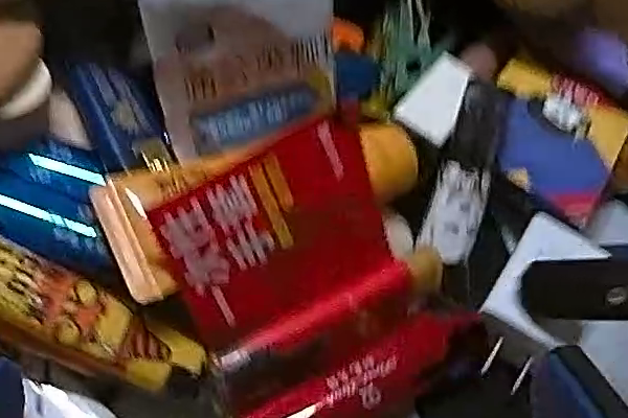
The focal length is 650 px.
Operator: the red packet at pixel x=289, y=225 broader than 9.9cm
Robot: no
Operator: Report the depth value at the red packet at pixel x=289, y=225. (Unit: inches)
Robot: around 6.8in
